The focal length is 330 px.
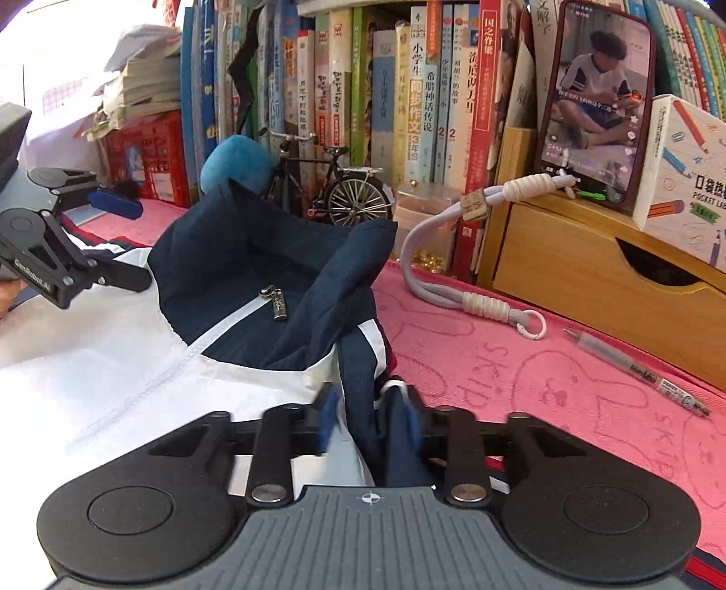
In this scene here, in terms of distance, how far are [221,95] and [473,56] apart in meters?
0.26

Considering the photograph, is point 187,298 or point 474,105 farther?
point 187,298

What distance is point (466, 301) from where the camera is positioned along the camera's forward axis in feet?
0.75

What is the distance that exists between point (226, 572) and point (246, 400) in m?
0.12

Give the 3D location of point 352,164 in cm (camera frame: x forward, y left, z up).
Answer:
(30.3, 1.7, 14.0)

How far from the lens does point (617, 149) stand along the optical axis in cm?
17.3

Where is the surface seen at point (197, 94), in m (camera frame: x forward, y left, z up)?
(0.299, 0.202, 0.254)

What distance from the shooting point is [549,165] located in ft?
0.68

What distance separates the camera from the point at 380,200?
0.959 ft

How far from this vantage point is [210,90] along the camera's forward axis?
0.952ft

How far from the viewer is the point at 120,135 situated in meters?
0.41

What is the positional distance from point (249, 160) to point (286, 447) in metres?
0.30

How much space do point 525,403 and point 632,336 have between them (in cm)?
10.9

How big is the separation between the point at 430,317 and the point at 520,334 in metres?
0.06

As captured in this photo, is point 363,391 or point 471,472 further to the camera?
point 363,391

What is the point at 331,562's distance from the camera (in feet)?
0.13

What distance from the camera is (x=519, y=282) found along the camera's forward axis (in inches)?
9.04

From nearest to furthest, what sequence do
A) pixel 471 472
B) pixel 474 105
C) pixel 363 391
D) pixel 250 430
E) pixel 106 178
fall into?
pixel 471 472
pixel 250 430
pixel 363 391
pixel 474 105
pixel 106 178

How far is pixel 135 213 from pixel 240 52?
194mm

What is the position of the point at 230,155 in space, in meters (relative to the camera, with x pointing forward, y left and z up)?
(0.290, 0.137, 0.154)

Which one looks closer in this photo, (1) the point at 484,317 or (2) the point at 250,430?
(2) the point at 250,430

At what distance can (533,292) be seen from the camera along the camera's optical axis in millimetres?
226

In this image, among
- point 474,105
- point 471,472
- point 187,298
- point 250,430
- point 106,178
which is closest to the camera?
point 471,472
